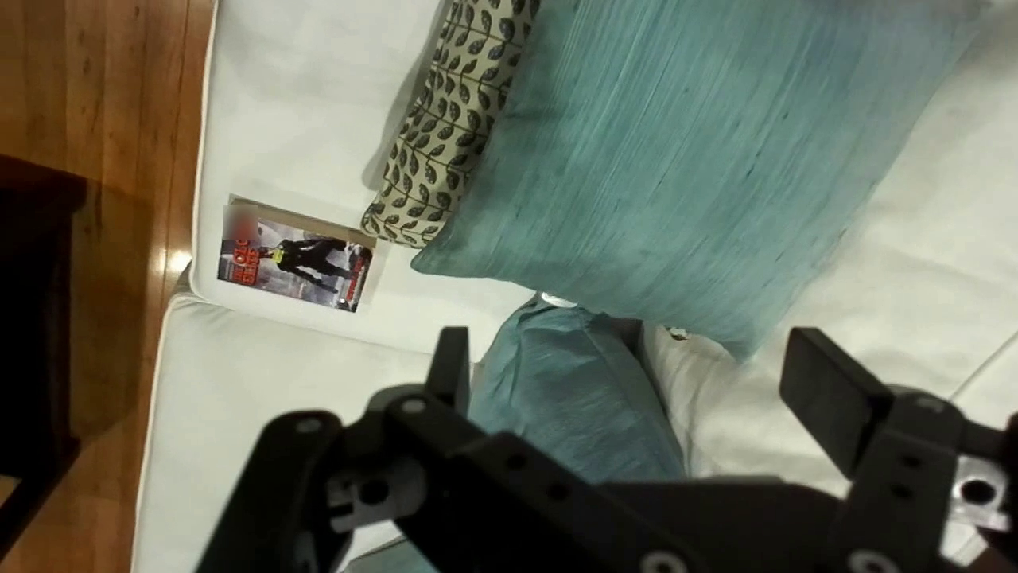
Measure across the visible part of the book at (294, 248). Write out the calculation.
Physical size ≈ 10.7 cm
Edges: (283, 295), (303, 216)
Size in the image = √((303 - 283)² + (295 - 216)²) = 81 px
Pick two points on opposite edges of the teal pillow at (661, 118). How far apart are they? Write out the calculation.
Physical size ≈ 30.8 cm
Edges: (527, 50), (852, 215)
Size in the image = √((852 - 527)² + (215 - 50)²) = 364 px
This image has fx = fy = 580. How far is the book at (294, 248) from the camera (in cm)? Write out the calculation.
Distance from the camera = focal length · physical size / size in the image = 580 · 10.7 / 81 = 76.6 cm
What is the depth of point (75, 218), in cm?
120.5
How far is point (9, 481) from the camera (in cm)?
143.7
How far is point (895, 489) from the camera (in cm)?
8.6
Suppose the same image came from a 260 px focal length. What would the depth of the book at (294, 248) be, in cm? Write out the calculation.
Distance from the camera = focal length · physical size / size in the image = 260 · 10.7 / 81 = 34.3 cm
